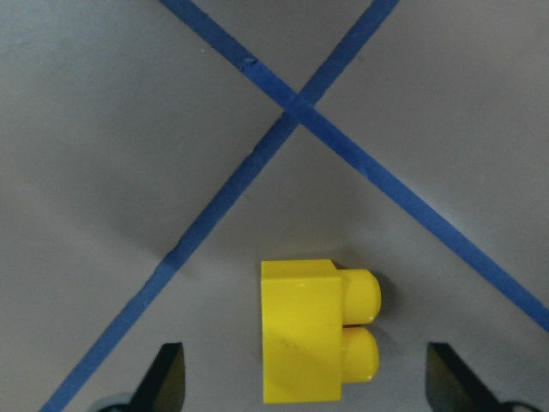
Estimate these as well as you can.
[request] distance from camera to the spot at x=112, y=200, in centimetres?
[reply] 20.4 cm
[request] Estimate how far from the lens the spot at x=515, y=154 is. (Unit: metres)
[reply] 0.204 m
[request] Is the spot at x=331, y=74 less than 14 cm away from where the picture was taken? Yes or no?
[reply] no
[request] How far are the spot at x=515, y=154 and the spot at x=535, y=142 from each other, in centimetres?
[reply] 1.2 cm
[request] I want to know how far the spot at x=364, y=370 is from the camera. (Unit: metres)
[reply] 0.193 m
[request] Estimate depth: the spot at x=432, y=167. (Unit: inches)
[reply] 8.1 in
